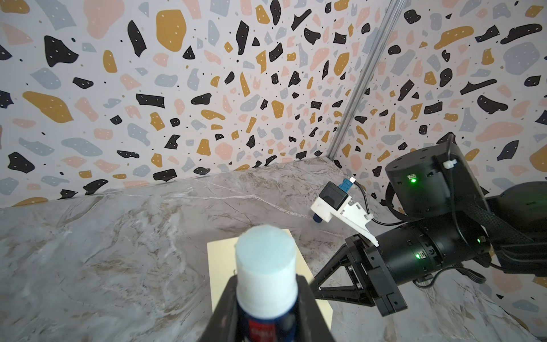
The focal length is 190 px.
[request] Find the distance between the glue stick @ (266, 266) and the camera.
[reply] 65 millimeters
[request] Tell me the distance from the viewpoint to the spot at (111, 330).
[reply] 282 millimeters
[request] The spot at (453, 123) is how far from the camera?
[reply] 532 millimeters
